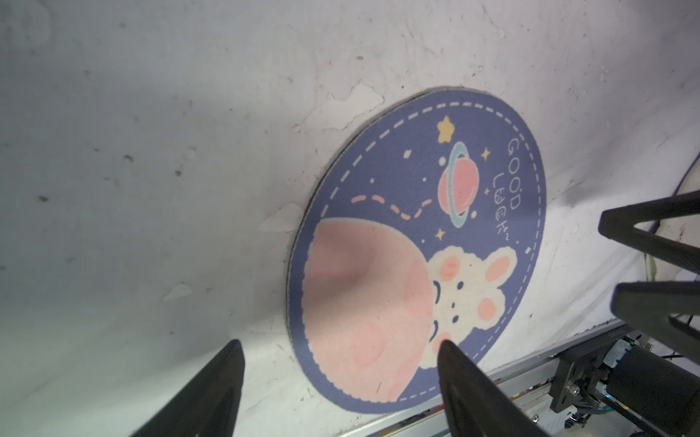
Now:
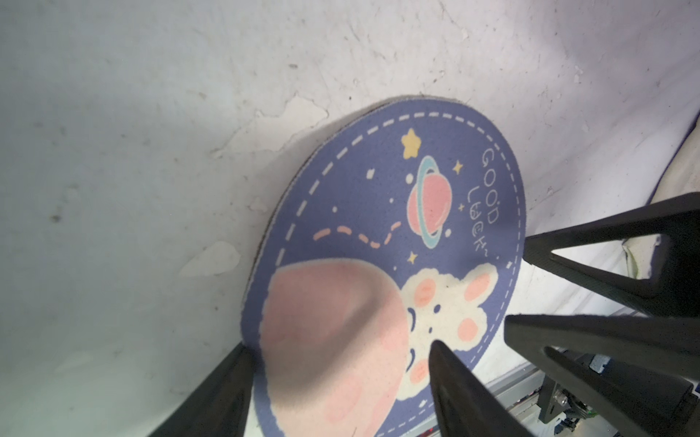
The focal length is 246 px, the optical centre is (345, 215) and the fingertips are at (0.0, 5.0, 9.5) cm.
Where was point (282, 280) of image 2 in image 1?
[324, 229]
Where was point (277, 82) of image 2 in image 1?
[346, 71]
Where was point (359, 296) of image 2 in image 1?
[386, 257]
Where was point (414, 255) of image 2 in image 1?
[442, 232]
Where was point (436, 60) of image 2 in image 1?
[476, 56]
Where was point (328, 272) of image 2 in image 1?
[360, 230]
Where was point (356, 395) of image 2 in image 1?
[380, 347]
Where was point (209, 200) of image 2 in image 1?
[286, 166]
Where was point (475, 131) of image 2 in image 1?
[503, 121]
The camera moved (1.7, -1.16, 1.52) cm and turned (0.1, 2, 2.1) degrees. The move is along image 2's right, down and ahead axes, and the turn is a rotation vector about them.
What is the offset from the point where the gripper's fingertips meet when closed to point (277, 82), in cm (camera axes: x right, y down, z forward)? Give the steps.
In image 1: (346, 71)
Lens distortion: small
Corrected for the turn = (346, 71) rotated by (-0.1, -2, -2.1) degrees = (332, 72)
Parallax in x = 332 − 277 = 55 px
Pixels from centre = 332 − 345 = -13 px
Depth = (focal length × move right − pixels from centre × move ahead) / parallax = (246 × 1.7 − (-13) × 1.52) / 55 = (418.2 − (-19.76)) / 55 = 437.96 / 55 = 8.0 cm
Right of the camera ≈ -2.2 cm
Down from the camera ≈ -4.0 cm
From the fingertips = (right, down, depth) − fingertips = (-2.2, -4.0, 8.0) − (0.0, 5.0, 9.5) = (-2.2, -9.0, -1.5) cm
Between the fingers? no
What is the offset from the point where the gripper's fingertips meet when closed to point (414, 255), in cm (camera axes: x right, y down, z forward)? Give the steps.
In image 1: (442, 232)
Lens distortion: small
Corrected for the turn = (442, 232) rotated by (-0.1, -2, -2.1) degrees = (433, 229)
Parallax in y = 229 − 255 = -26 px
Pixels from centre = 229 − 215 = 14 px
Depth = (focal length × move down − pixels from centre × move ahead) / parallax = (246 × (-1.16) − 14 × 1.52) / (-26) = (-285.36 − 21.28) / (-26) = -306.64 / (-26) = 11.8 cm
Right of the camera = (x − centre x) × depth / focal length = (414 − 345) × 11.8 / 246 = 3.3 cm
Down from the camera = (y − centre y) × depth / focal length = (255 − 215) × 11.8 / 246 = 1.9 cm
From the fingertips = (right, down, depth) − fingertips = (3.3, 1.9, 11.8) − (0.0, 5.0, 9.5) = (3.3, -3.1, 2.3) cm
Between the fingers? no
